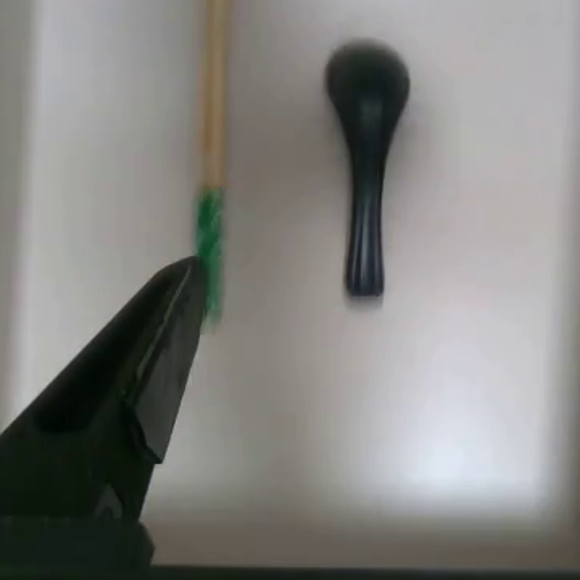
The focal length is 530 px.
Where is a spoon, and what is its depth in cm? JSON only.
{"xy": [366, 161], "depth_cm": 29.6}
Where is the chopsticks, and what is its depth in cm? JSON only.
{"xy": [211, 145], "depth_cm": 29.3}
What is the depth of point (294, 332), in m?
0.319
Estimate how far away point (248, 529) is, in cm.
32.2
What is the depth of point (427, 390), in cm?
32.5
